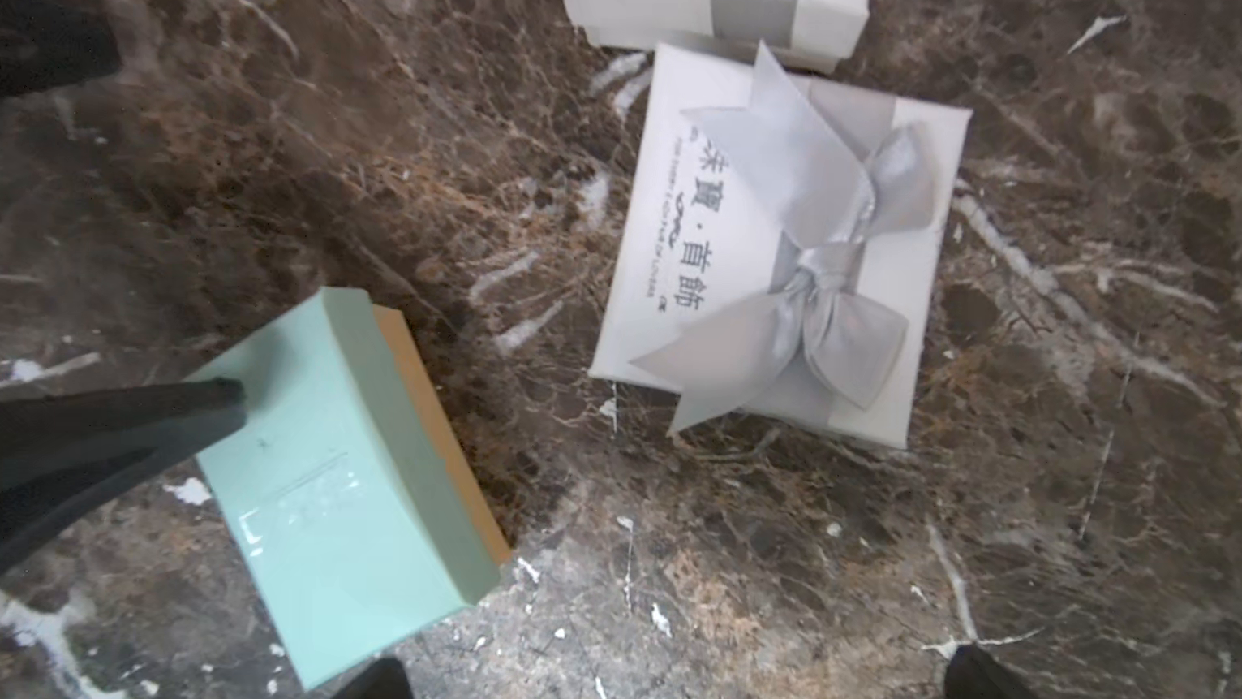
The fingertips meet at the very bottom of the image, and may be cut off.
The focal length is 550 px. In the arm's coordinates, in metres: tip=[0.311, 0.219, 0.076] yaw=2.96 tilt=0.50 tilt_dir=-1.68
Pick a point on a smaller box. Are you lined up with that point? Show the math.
Smaller box: pixel (697, 0)
Spot straight below the gripper: (686, 565)
Gap right in the image ≈ 0.002 m
Gap up in the image ≈ 0.135 m
Image right, in the arm's axes = (cos(yaw), sin(yaw)) = (cos(2.96), sin(2.96)) = (-0.984, 0.181)
Image up, in the arm's axes = (-sin(yaw), cos(yaw)) = (-0.181, -0.984)
Move = gap right × image right + gap up × image up = 0.002 × (-0.984, 0.181) + 0.135 × (-0.181, -0.984) = (-0.026, -0.132) m
Goal = tip + move = (0.311, 0.219) + (-0.026, -0.132) = (0.285, 0.087) m
Length of the move = √((-0.026)² + (-0.132)²) = 0.135 m
Lined up (within 0.02 m)? 0.135 ≥ 0.02, so no
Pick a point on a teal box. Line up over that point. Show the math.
Teal box: pixel (367, 558)
Spot straight below the gripper: (686, 565)
Gap right in the image ≈ -0.075 m
Gap up in the image ≈ 0.010 m
Image right, in the arm's axes = (cos(yaw), sin(yaw)) = (cos(2.96), sin(2.96)) = (-0.984, 0.181)
Image up, in the arm's axes = (-sin(yaw), cos(yaw)) = (-0.181, -0.984)
Move = gap right × image right + gap up × image up = -0.075 × (-0.984, 0.181) + 0.010 × (-0.181, -0.984) = (0.072, -0.023) m
Goal = tip + move = (0.311, 0.219) + (0.072, -0.023) = (0.383, 0.196) m
Length of the move = √(0.072² + (-0.023)²) = 0.076 m
Lined up before moving (within 0.02 m)? 0.076 ≥ 0.02, so no
